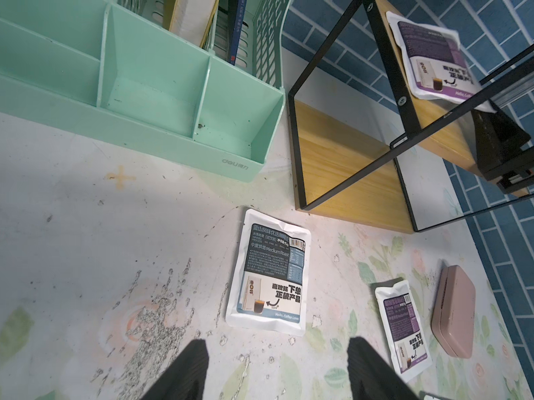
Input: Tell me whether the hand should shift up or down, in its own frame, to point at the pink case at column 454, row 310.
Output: down
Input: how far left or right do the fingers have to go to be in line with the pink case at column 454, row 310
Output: 31.3 cm right
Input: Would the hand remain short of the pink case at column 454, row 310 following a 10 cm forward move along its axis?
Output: yep
